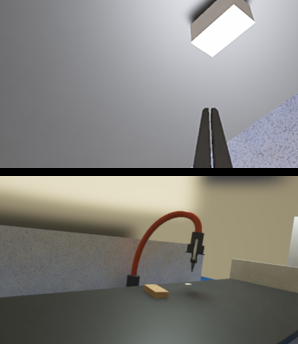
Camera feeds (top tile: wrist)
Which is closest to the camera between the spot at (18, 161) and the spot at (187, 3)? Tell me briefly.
the spot at (187, 3)

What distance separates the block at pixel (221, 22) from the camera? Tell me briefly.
Around 0.189 metres.

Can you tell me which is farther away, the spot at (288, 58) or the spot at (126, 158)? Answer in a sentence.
It would be the spot at (126, 158).

